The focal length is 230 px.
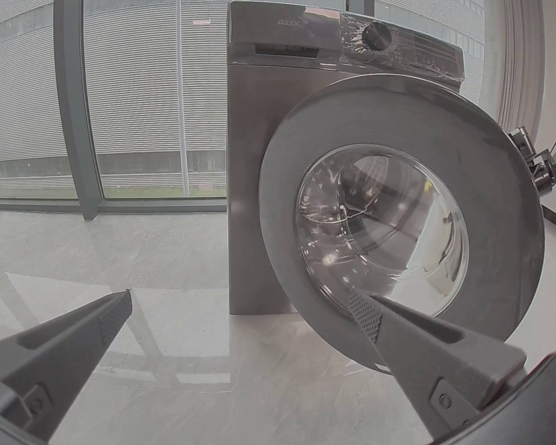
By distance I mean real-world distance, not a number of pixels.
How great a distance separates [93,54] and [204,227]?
3.564ft

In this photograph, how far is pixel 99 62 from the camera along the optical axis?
2.425 ft

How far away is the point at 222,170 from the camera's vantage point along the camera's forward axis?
1.215m

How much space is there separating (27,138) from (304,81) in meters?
1.585

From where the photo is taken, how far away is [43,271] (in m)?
0.667

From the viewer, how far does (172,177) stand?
1176 millimetres

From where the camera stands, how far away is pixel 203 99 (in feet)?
3.231

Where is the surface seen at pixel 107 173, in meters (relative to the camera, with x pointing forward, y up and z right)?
(1.067, 0.249, -0.970)

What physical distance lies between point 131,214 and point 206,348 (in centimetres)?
90.9

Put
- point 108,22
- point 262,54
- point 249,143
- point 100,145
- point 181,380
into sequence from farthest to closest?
1. point 100,145
2. point 108,22
3. point 181,380
4. point 249,143
5. point 262,54

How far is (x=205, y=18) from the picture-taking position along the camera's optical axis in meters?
0.767

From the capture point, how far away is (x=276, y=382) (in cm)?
57.4

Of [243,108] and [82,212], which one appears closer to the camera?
[243,108]

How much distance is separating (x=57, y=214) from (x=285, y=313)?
1.397 meters

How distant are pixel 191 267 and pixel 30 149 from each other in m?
1.259

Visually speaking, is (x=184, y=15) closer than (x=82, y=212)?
Yes

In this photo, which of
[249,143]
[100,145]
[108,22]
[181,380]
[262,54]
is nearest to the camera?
[262,54]

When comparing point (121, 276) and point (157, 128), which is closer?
point (121, 276)

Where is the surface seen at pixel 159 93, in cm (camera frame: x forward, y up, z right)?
(91.4, 62.8, -57.5)

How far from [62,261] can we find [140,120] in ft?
2.603

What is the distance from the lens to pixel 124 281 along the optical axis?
2.488 ft

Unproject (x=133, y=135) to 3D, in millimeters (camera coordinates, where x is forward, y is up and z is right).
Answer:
(992, 444, -752)

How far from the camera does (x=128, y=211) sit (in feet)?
3.733
